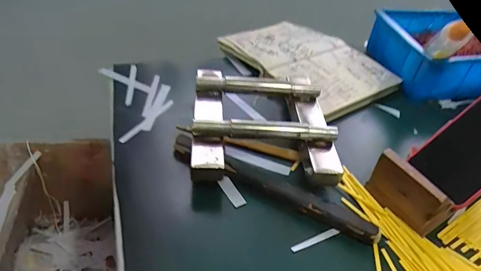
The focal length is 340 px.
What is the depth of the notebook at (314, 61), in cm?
64.3
